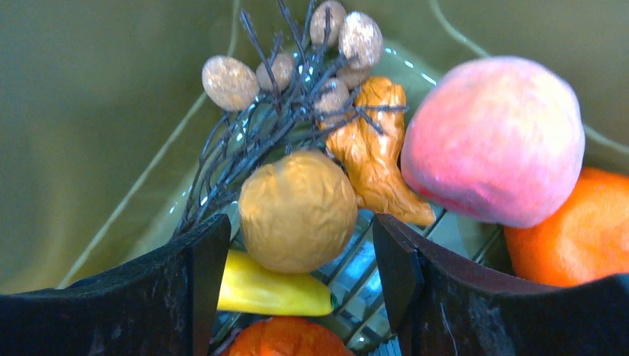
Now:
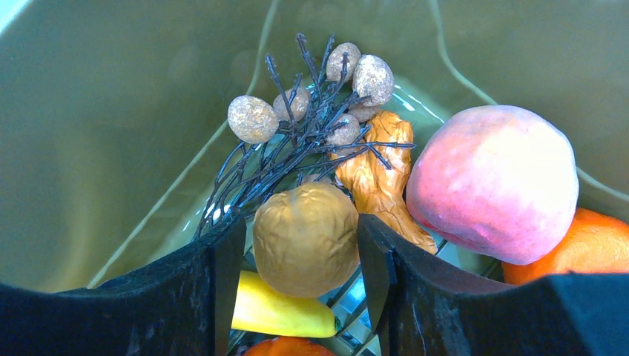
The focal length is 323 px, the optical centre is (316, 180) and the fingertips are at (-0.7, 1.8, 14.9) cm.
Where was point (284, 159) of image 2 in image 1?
[269, 130]
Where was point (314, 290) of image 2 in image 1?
[306, 264]
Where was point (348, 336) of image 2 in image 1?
[347, 315]
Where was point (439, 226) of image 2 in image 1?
[436, 190]
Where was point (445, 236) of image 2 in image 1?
[444, 203]
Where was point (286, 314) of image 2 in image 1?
[278, 292]
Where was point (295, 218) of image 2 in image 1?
[281, 188]
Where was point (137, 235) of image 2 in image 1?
[119, 216]
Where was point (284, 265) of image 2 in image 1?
[271, 237]
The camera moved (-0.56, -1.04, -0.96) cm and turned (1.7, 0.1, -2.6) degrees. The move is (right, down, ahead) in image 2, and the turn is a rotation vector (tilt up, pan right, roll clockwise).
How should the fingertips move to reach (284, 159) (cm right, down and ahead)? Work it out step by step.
Same point in image 1: (269, 130)
Lens distortion: small
Without the rotation = (269, 130) rotated by (-1.7, -0.1, 2.6) degrees = (271, 138)
Disparity in y = 138 - 159 = -21 px
Pixels from centre = 138 - 180 = -42 px
Depth = (focal length * move down - pixels from centre * move ahead) / disparity = (323 * (-1.04) - (-42) * (-0.96)) / (-21) = (-335.92 - 40.32) / (-21) = -376.24 / (-21) = 17.9 cm
Right of the camera = (x - centre x) * depth / focal length = (284 - 316) * 17.9 / 323 = -1.8 cm
Down from the camera = (y - centre y) * depth / focal length = (159 - 180) * 17.9 / 323 = -1.2 cm
Offset = (right, down, depth) - fingertips = (-1.8, -1.2, 17.9) - (-0.7, 1.8, 14.9) = (-1.1, -3.0, 3.0) cm
If I closed now, would that point be between the fingertips? no
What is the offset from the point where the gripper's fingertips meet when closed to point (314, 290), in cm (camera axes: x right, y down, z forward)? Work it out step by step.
Same point in image 1: (306, 264)
Lens distortion: small
Without the rotation = (306, 264) rotated by (-1.7, -0.1, 2.6) degrees = (301, 274)
Disparity in y = 274 - 290 = -16 px
Pixels from centre = 274 - 180 = 94 px
Depth = (focal length * move down - pixels from centre * move ahead) / disparity = (323 * (-1.04) - 94 * (-0.96)) / (-16) = (-335.92 - (-90.24)) / (-16) = -245.68 / (-16) = 15.4 cm
Right of the camera = (x - centre x) * depth / focal length = (314 - 316) * 15.4 / 323 = -0.1 cm
Down from the camera = (y - centre y) * depth / focal length = (290 - 180) * 15.4 / 323 = 5.2 cm
Offset = (right, down, depth) - fingertips = (-0.1, 5.2, 15.4) - (-0.7, 1.8, 14.9) = (0.6, 3.4, 0.5) cm
If I closed now, would that point be between the fingertips? no
